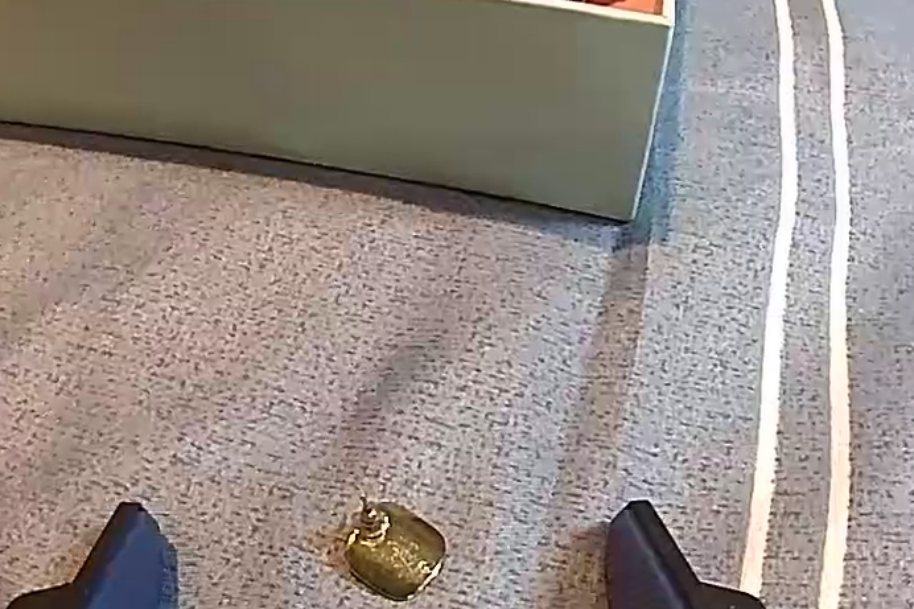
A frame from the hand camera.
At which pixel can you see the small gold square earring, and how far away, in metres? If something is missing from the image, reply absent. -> <396, 567>, 0.12 metres
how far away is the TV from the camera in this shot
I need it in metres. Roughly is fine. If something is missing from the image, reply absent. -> absent
